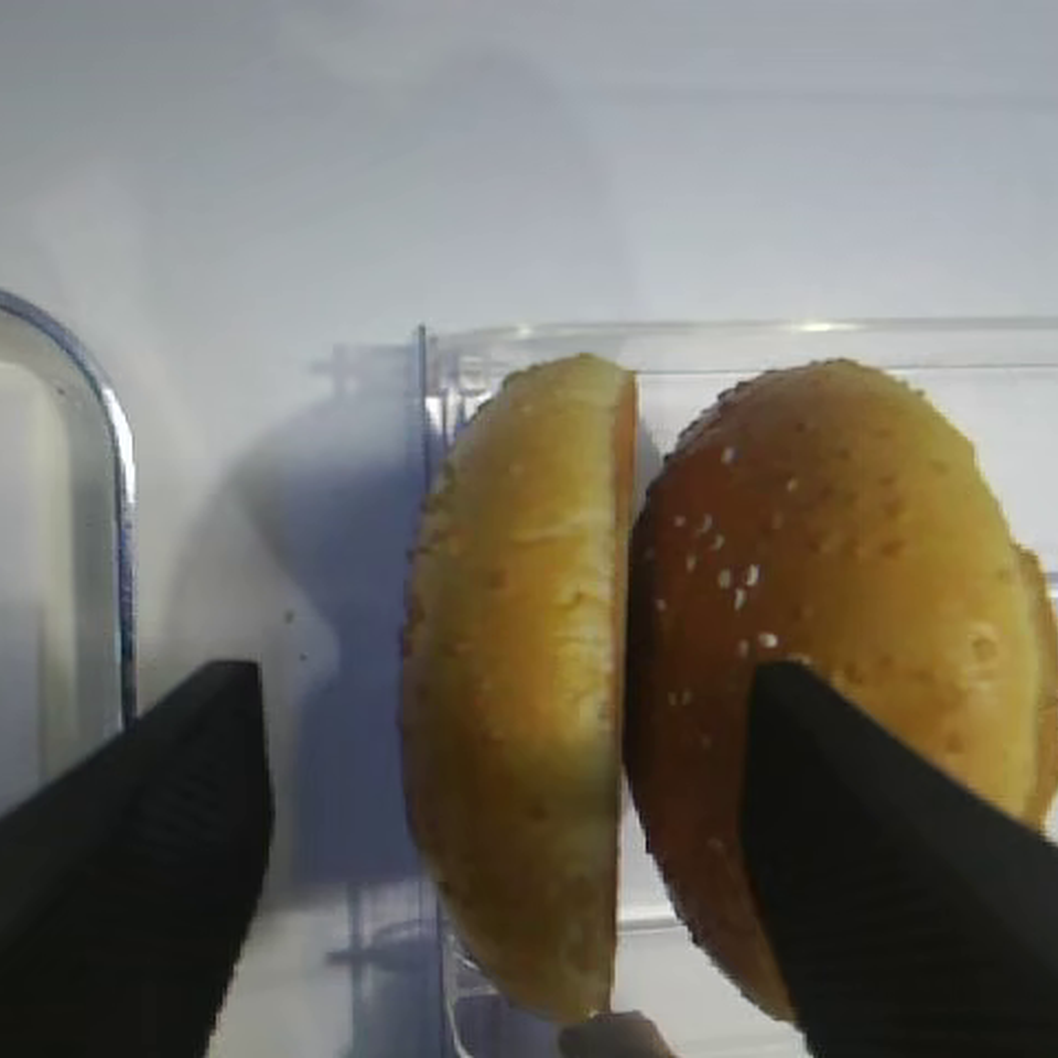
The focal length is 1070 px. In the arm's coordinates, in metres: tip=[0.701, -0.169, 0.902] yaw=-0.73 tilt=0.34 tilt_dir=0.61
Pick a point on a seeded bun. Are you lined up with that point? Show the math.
Seeded bun: pixel (840, 638)
Going straight down, the gripper lands at: (511, 716)
Error right in the picture ≈ 0.039 m
Error up in the picture ≈ 0.008 m
Picture right, in the arm's axes = (cos(yaw), sin(yaw)) = (cos(-0.73), sin(-0.73)) = (0.745, -0.667)
Picture up, in the arm's axes = (-sin(yaw), cos(yaw)) = (0.667, 0.745)
Move = error right × picture right + error up × picture up = 0.039 × (0.745, -0.667) + 0.008 × (0.667, 0.745) = (0.034, -0.020) m
Target = tip + move = (0.701, -0.169) + (0.034, -0.020) = (0.735, -0.189) m
Distance to move = √(0.034² + (-0.020)²) = 0.039 m
Lined up (within 0.02 m)? 0.039 ≥ 0.02, so no
